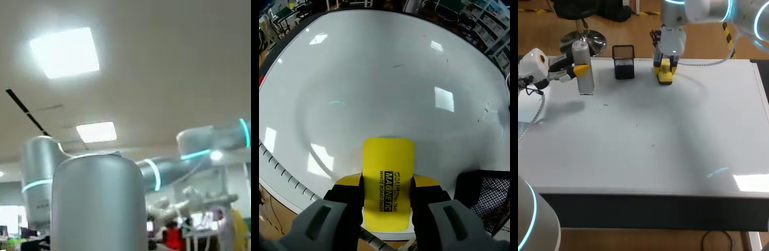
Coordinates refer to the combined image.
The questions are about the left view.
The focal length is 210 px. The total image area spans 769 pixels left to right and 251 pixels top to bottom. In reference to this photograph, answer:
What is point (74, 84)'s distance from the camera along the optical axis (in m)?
2.519

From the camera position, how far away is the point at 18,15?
1.529 m

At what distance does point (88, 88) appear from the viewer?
2.630m

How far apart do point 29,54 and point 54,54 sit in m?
0.301

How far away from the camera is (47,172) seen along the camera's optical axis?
14.44 inches

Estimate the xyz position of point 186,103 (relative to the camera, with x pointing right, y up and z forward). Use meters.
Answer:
(0.938, 0.356, 3.128)

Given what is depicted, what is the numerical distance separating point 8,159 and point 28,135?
1.338m

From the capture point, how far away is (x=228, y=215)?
1906 mm

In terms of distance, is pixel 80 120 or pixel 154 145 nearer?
pixel 80 120

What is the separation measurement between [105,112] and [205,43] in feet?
5.783

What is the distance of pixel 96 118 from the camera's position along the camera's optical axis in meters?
3.283

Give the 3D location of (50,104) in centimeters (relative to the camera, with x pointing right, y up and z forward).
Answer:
(-102.9, 31.4, 278.2)

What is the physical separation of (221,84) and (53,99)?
232.1 cm

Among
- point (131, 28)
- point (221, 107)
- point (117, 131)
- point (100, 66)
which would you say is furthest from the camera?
point (117, 131)

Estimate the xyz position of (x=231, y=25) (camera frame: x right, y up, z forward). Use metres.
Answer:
(1.119, 1.103, 1.838)

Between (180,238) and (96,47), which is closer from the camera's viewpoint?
(96,47)

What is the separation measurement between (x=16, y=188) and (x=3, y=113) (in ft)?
11.624

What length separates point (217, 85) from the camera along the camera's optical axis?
8.988ft

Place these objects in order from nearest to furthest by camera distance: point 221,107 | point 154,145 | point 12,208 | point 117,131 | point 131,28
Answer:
point 131,28, point 221,107, point 117,131, point 154,145, point 12,208

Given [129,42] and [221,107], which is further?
[221,107]

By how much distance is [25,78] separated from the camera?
7.362 feet

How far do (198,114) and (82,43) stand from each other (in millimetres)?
2288

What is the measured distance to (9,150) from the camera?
3859mm
